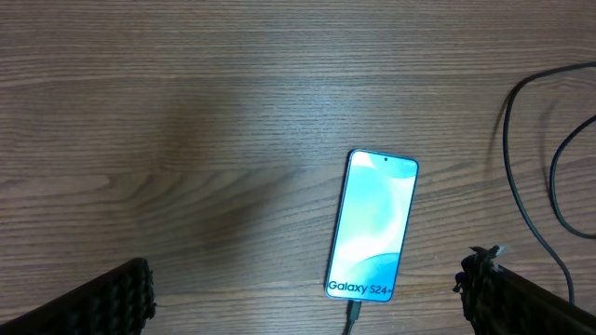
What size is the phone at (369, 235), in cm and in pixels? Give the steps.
Real size: about 15.8 cm
Edge pixels: (357, 300), (385, 154)
Apparent size = sqrt((385 - 357)^2 + (300 - 154)^2) = 149 px
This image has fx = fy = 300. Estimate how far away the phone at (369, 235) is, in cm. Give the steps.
Distance from the camera = focal length * real size / apparent size = 300 * 15.8 / 149 = 31.8 cm
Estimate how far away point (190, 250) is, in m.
0.30
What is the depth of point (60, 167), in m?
0.28
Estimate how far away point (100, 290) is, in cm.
6.9
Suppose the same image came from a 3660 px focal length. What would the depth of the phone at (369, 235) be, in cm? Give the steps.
Distance from the camera = focal length * real size / apparent size = 3660 * 15.8 / 149 = 388.1 cm
